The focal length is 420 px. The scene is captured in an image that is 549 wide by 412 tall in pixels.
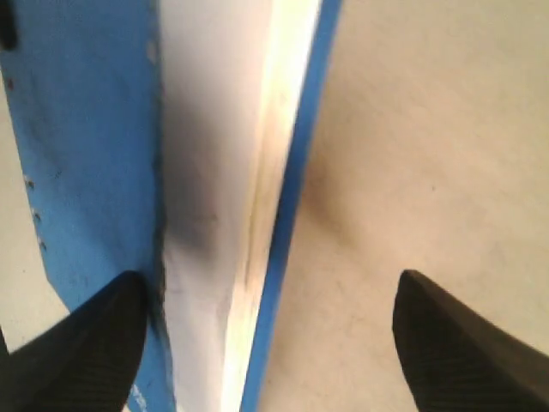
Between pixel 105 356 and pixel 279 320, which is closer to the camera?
pixel 105 356

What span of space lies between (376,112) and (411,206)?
0.118ft

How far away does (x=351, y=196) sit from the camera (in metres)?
0.154

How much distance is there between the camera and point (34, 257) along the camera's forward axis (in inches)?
12.37

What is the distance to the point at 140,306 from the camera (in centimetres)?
9.6

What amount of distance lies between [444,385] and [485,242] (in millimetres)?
61

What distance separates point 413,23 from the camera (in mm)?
145

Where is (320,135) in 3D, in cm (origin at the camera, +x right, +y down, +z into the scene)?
(1.8, -2.1, 16.4)

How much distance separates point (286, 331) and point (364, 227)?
0.053 m

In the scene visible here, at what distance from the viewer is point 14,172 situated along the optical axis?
0.349m

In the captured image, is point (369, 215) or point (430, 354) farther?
point (369, 215)

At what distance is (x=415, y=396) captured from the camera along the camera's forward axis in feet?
0.295

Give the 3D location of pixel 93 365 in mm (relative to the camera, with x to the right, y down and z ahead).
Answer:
(-32, 31, 76)

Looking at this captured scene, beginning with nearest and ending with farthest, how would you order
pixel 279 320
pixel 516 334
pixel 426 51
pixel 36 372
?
pixel 36 372
pixel 516 334
pixel 426 51
pixel 279 320

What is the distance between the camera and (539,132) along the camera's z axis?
0.119 meters

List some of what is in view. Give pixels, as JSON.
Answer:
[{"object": "white pages", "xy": [214, 172]}]

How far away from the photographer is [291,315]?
0.543 ft
